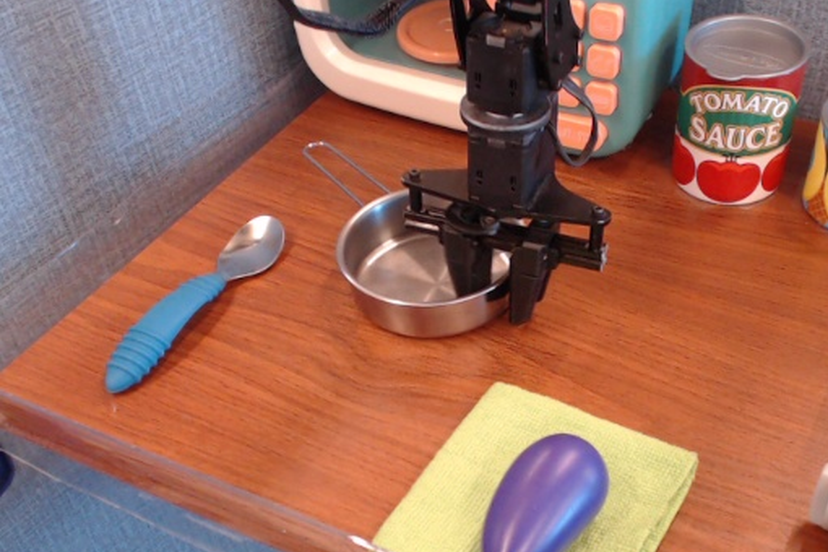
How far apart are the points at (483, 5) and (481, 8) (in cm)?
0.2
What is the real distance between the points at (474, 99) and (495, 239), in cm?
7.4
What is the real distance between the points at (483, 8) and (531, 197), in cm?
8.6
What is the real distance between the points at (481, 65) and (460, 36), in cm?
1.6
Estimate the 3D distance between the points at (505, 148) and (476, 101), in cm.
2.4
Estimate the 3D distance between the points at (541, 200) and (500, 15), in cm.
8.4
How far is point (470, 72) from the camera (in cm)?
42.4
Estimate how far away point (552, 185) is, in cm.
47.5
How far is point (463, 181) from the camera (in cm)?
47.6
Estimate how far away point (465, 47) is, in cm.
42.9
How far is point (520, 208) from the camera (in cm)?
45.8
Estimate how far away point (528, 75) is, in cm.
41.6
